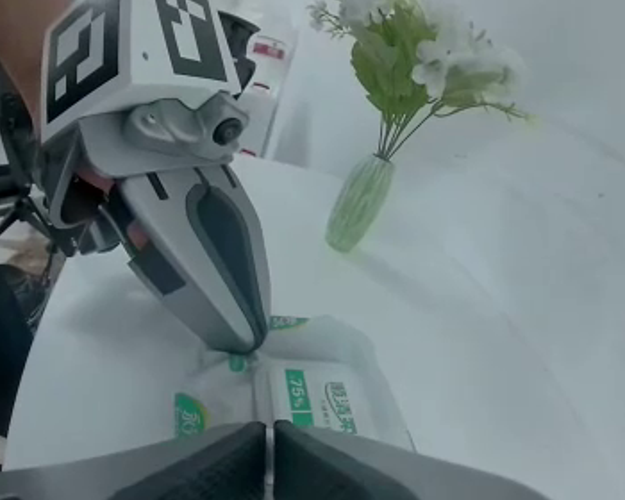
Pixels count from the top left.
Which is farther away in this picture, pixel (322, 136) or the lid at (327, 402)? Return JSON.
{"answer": "pixel (322, 136)"}
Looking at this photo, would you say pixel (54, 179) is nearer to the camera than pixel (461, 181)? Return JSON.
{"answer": true}
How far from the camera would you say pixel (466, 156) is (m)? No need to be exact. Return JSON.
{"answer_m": 0.55}
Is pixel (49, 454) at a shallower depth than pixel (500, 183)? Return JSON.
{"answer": true}
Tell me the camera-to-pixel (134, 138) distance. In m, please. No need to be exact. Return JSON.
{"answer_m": 0.10}
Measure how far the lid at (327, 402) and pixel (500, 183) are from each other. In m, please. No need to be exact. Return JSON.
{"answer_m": 0.54}
